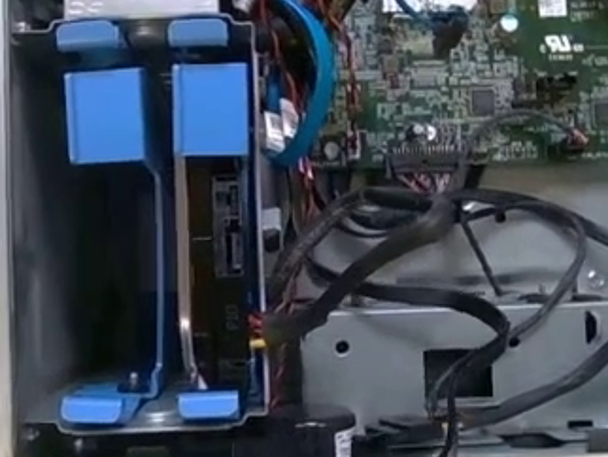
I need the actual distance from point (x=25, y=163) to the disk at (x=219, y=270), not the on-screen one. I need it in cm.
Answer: 6.5cm
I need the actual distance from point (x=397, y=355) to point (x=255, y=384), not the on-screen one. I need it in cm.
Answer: 7.3cm
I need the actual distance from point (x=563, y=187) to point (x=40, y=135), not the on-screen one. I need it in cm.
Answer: 25.1cm
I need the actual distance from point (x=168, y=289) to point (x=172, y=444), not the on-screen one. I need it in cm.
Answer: 5.4cm
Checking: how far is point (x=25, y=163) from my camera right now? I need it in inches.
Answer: 8.3in
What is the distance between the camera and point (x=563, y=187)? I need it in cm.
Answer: 37.0cm
